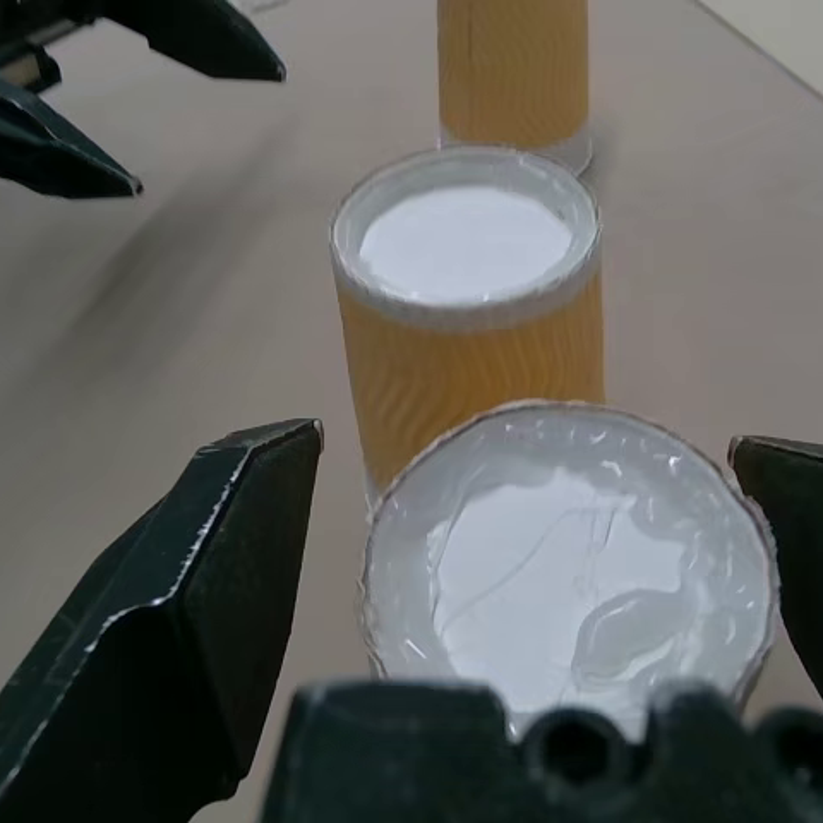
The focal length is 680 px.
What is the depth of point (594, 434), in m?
0.095
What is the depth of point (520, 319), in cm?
12.7
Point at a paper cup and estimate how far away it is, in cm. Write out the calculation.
Pixel: (563, 558)
Endpoints: (365, 560), (778, 578)
Size in the image = √((778 - 365)² + (578 - 560)²) = 413 px
Physical size ≈ 4.9 cm
Distance = focal length × physical size / size in the image = 680 × 4.9 / 413 = 8.1 cm
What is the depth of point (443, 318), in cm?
12.5
